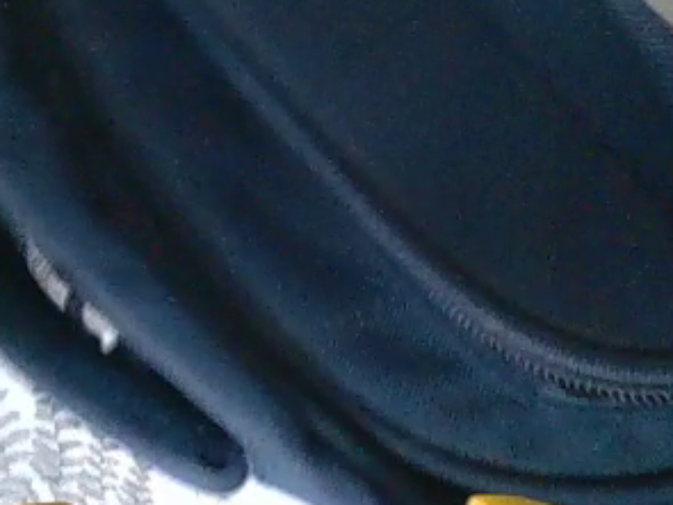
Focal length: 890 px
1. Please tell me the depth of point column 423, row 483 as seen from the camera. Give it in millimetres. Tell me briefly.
Looking through the camera, point column 423, row 483 is about 161 millimetres away.
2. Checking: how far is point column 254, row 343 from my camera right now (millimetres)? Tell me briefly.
The camera sees point column 254, row 343 at a depth of 168 millimetres.
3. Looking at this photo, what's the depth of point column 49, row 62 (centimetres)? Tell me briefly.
The distance from the camera to point column 49, row 62 is 18 centimetres.
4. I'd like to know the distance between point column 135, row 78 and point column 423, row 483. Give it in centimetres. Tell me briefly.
Measured point to point, point column 135, row 78 and point column 423, row 483 are 9 centimetres apart.
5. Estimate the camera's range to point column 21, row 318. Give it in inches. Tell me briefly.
Measured from the camera, point column 21, row 318 is 8 inches away.
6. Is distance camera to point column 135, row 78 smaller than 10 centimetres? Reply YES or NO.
NO.
